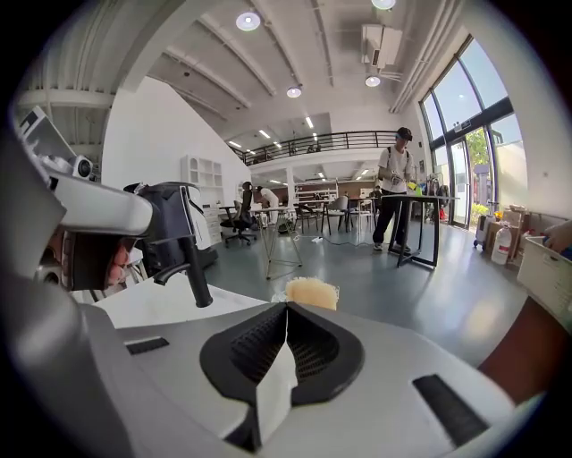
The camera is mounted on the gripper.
Operator: How far does the camera sit from the sponge at column 311, row 291? Measure in metres.
Robot: 0.17 m.
Operator: How far does the camera sit from point column 200, row 133? Measure in metres.
Robot: 2.44 m.
Operator: How far does the camera sit from point column 384, row 175? Measure in metres.
Robot: 1.43 m.
Operator: How far does the camera sit from point column 201, row 154? Measure in metres.
Robot: 2.55 m.
Operator: How far does the camera sit from point column 195, row 217? Measure in metres.
Robot: 1.37 m.
Operator: How far does the camera sit from point column 211, row 233? Measure in metres.
Robot: 2.48 m.
